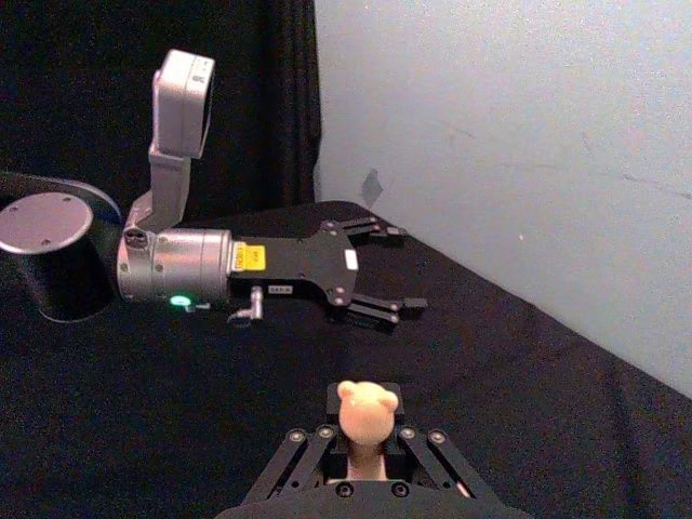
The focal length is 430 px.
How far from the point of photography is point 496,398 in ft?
1.266

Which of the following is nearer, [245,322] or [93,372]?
[245,322]

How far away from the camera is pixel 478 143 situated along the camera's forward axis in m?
0.561

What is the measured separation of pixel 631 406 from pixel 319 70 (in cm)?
79.3

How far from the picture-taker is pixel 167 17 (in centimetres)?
76.0

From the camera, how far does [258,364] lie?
0.416 metres

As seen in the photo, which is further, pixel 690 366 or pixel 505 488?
pixel 690 366

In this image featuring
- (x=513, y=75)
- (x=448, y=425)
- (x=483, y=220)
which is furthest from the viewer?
(x=483, y=220)

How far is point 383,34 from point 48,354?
2.081 feet

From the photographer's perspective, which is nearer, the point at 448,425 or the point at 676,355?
the point at 448,425

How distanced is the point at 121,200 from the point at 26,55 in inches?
10.72

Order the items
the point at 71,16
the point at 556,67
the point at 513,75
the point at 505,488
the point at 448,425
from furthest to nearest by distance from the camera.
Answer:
the point at 71,16 > the point at 513,75 > the point at 556,67 > the point at 448,425 > the point at 505,488

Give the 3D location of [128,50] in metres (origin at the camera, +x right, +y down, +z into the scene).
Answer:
(-0.382, -0.372, 0.749)

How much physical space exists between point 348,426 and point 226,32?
86.8 centimetres

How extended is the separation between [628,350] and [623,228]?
0.130 metres

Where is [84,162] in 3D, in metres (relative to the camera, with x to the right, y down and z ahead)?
(-0.477, -0.179, 0.780)

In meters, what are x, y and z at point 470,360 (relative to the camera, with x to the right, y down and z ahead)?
(0.130, 0.103, 0.433)

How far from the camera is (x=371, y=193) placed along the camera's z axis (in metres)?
0.812

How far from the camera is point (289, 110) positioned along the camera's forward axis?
0.891m

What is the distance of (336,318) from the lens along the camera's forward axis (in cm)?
31.8

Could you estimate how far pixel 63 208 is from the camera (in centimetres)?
29.0

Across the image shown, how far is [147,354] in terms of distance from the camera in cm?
42.1

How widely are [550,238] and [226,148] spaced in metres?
0.664
